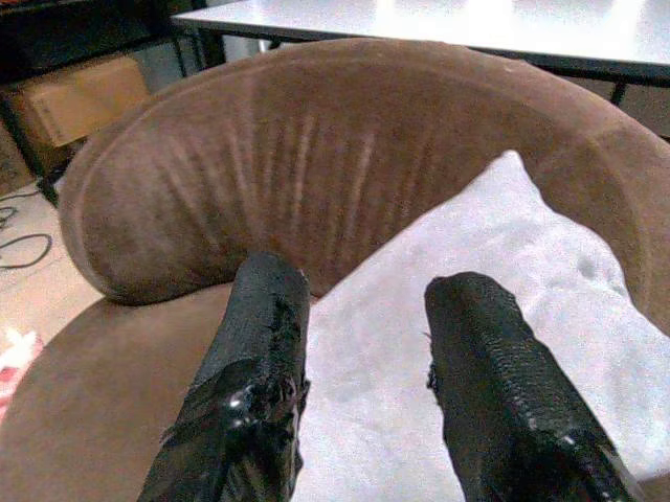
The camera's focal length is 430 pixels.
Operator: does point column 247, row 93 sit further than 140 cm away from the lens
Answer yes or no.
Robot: no
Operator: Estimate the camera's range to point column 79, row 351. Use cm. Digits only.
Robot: 63.7
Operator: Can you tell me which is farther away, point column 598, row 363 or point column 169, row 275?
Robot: point column 169, row 275
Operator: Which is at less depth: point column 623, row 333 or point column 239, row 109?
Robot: point column 623, row 333
